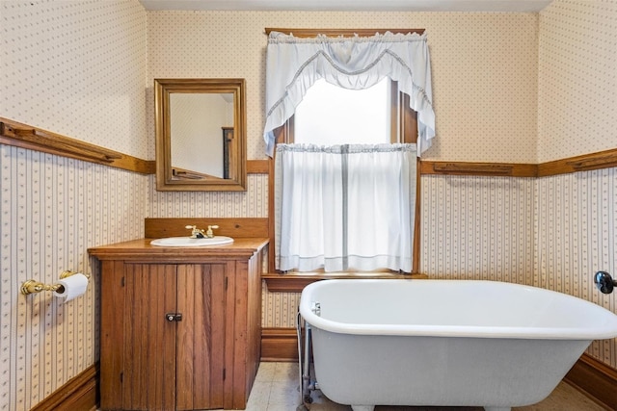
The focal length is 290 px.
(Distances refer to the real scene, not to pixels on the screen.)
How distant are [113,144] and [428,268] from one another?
2.09 m

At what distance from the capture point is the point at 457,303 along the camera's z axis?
5.74ft

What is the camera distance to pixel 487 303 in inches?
68.0

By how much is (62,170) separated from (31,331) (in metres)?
0.66

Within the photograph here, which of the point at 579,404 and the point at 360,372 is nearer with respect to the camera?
the point at 360,372

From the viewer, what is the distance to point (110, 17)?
5.18 feet

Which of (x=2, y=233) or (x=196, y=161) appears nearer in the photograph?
(x=2, y=233)

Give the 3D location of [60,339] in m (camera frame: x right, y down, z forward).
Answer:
(-1.09, 0.59, 1.25)

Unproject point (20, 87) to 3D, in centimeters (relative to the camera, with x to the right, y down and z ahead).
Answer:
(-109, -45, 108)

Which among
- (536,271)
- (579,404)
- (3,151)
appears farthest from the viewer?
(536,271)

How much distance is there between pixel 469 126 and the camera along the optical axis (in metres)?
1.94

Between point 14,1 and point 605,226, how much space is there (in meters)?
2.85

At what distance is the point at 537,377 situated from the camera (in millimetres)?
1183

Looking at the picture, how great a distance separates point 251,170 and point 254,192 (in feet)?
0.47

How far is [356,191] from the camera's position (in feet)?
6.17

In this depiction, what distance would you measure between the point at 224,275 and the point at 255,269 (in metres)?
0.31

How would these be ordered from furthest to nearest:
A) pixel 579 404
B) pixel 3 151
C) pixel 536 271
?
pixel 536 271 > pixel 579 404 > pixel 3 151

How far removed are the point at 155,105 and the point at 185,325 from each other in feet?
4.60

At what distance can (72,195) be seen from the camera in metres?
1.31

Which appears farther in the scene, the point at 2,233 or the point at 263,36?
the point at 263,36

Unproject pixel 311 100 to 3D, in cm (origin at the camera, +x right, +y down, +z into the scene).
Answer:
(2, -73, 198)

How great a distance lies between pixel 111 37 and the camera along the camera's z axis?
1.59 metres

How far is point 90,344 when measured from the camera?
1.43 metres
